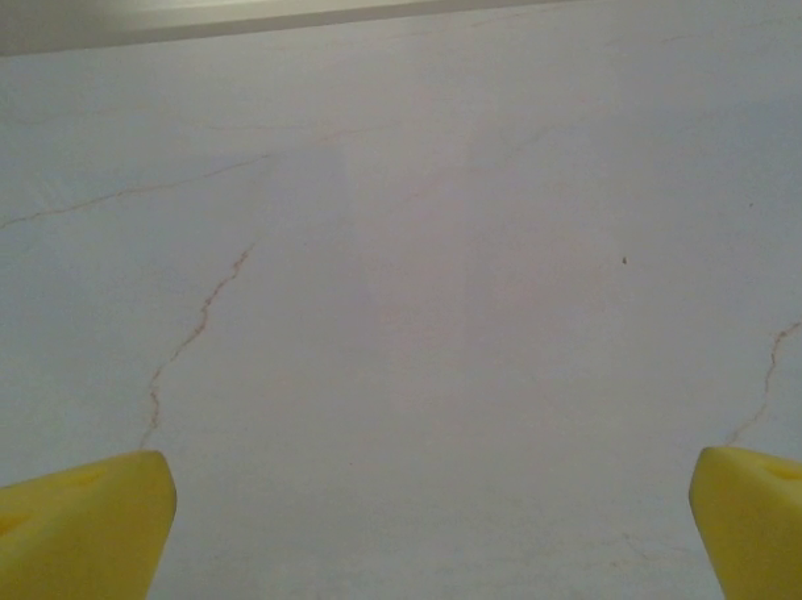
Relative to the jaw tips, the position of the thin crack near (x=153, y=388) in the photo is higher.
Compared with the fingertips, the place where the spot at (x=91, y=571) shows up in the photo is lower.
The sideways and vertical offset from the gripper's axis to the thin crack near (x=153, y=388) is 9.7 cm to the left and 4.0 cm down.
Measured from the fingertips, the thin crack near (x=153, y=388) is 13.0 cm away.
